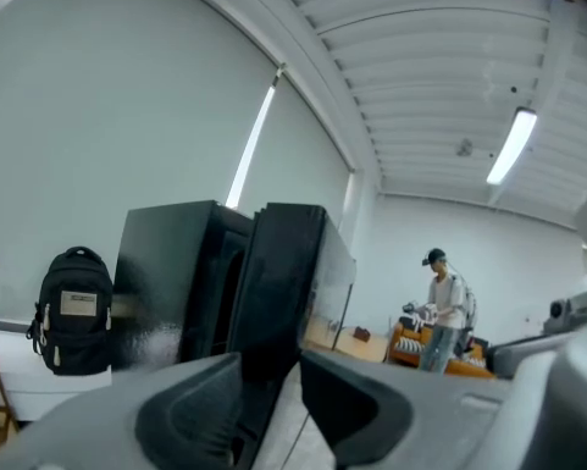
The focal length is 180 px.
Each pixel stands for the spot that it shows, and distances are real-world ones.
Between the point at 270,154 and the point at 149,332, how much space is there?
1359 mm

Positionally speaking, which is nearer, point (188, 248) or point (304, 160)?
point (188, 248)

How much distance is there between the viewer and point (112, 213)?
560 mm

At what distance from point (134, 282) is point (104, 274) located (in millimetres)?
563

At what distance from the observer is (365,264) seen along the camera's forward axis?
3.150 metres

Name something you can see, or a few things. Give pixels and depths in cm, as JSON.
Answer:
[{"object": "door", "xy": [277, 282], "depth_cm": 9.6}]

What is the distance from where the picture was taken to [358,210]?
248.9 centimetres

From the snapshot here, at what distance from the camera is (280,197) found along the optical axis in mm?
1447

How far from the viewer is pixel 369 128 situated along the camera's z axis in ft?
7.124

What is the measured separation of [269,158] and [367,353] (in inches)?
67.44

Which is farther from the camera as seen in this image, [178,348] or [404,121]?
[404,121]

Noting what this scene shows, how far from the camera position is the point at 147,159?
2.176 feet

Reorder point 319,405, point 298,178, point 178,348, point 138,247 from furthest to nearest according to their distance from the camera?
1. point 298,178
2. point 138,247
3. point 178,348
4. point 319,405

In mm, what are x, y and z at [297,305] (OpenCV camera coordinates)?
(3, 37, 92)

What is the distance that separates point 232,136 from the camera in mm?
1050

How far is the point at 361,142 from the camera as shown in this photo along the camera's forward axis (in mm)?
2246

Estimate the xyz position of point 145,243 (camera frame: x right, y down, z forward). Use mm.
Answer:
(-191, 5, 194)

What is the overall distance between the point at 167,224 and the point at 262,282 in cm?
13.9
